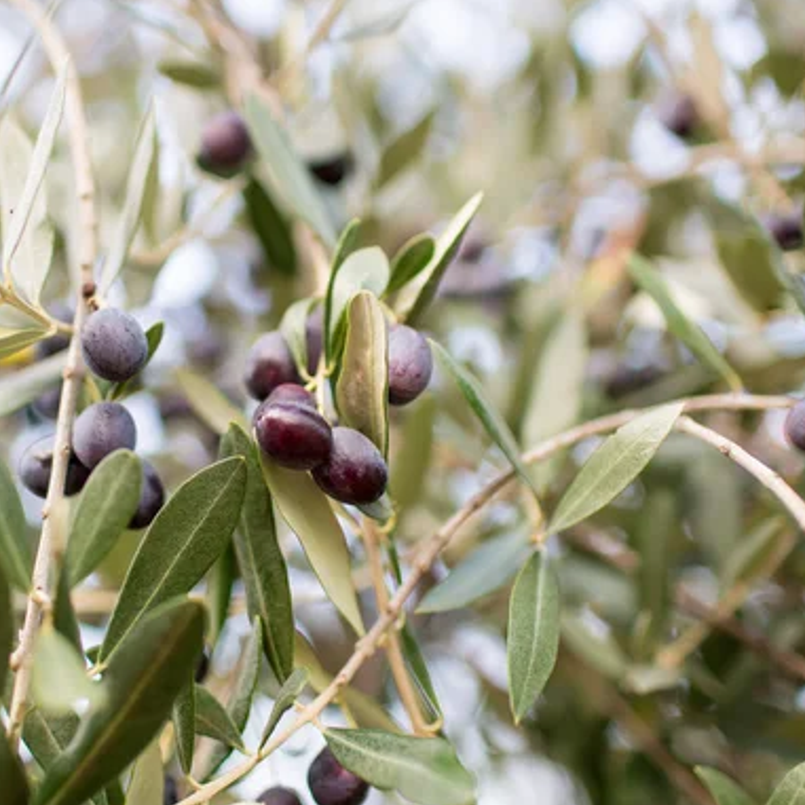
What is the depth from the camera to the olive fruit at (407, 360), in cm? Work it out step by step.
Opposite edges: (403, 324), (403, 406)
Physical size across the line of sight ~ 2.1 cm
Apparent size = 406 - 324 = 82 px
Focal length ~ 2260 px
Distance = focal length * physical size / apparent size = 2260 * 2.1 / 82 = 57.9 cm
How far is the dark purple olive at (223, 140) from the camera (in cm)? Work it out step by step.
Opposite edges: (224, 112), (224, 178)
Physical size across the line of sight ~ 2.1 cm
Apparent size = 178 - 112 = 66 px
Distance = focal length * physical size / apparent size = 2260 * 2.1 / 66 = 71.9 cm
